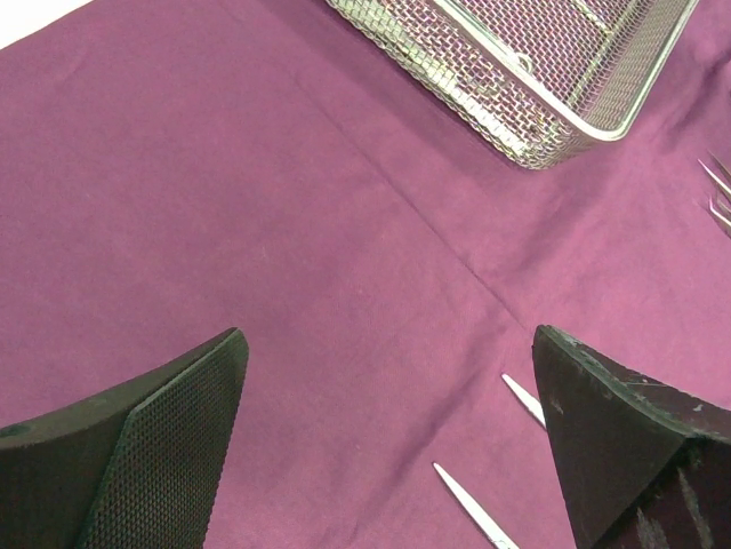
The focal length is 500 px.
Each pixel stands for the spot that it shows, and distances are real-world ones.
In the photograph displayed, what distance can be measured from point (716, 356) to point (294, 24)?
14.75 inches

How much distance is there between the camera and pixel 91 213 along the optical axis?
25.2 centimetres

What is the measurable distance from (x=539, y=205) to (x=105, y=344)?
0.272 meters

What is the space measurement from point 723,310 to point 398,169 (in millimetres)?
275

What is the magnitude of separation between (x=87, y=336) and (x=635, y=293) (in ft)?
1.113

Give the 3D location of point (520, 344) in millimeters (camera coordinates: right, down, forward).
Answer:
(97, 44, 304)

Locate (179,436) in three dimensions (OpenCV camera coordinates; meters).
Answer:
(-0.038, 0.033, 0.103)

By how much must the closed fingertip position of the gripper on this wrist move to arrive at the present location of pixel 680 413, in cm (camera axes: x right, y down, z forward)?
(4.5, 0.4, -6.9)

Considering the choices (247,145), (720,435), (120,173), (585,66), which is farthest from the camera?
(585,66)

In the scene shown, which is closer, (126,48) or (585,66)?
(126,48)

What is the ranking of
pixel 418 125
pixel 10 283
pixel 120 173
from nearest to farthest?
1. pixel 10 283
2. pixel 120 173
3. pixel 418 125

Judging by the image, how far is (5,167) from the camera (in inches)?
9.67

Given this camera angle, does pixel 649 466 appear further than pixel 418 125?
No

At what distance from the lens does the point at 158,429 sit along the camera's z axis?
9.4 centimetres

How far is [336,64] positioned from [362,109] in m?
0.033

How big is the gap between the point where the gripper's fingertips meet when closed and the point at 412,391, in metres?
0.139

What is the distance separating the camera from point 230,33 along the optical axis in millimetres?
296

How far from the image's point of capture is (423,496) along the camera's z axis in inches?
10.46

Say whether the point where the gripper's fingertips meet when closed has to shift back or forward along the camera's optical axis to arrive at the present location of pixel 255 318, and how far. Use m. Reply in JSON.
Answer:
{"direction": "forward", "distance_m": 0.114}

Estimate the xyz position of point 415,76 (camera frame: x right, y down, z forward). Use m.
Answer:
(0.033, -0.129, 0.321)

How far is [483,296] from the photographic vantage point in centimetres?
30.4

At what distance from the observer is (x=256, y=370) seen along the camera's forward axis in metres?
0.257

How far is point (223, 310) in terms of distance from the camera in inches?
10.21

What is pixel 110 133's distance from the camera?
26.4 cm

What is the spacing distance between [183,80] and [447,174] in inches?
6.50

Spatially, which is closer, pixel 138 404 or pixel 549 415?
pixel 138 404

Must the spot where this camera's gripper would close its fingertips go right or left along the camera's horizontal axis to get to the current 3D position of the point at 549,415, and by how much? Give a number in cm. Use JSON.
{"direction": "right", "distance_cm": 4.2}
